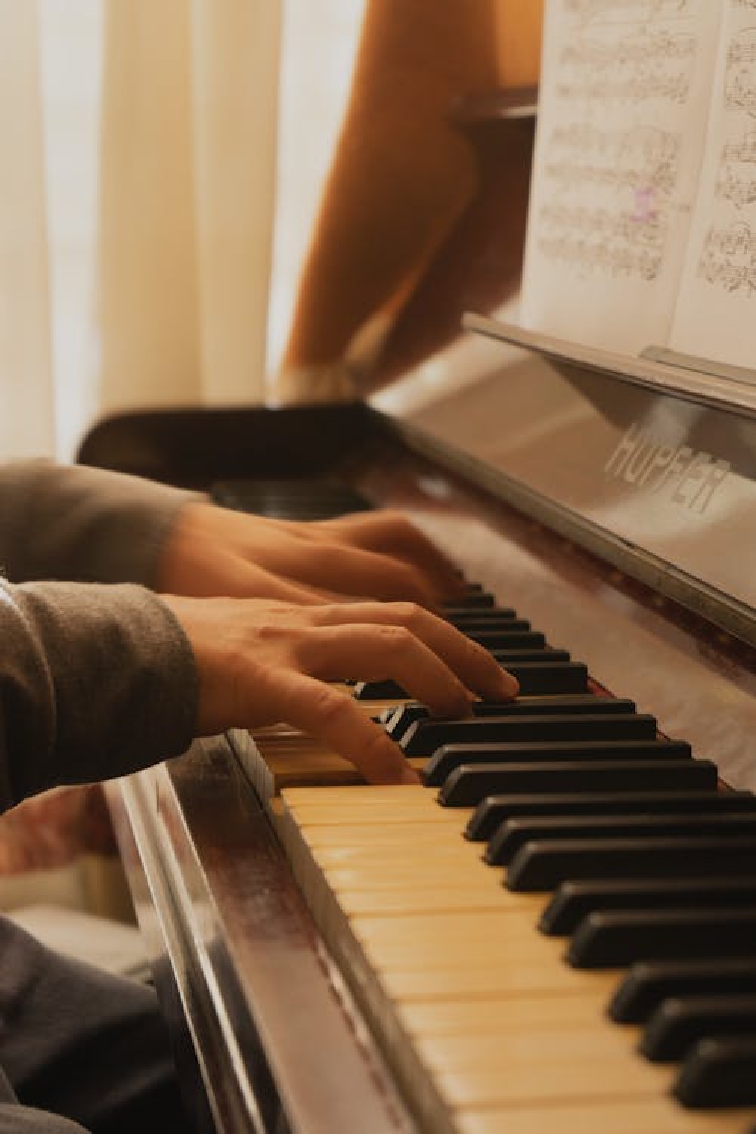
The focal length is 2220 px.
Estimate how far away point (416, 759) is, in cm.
77.1
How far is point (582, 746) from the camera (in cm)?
75.6
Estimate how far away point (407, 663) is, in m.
0.780
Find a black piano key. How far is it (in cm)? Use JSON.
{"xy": [575, 780], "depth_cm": 73.0}
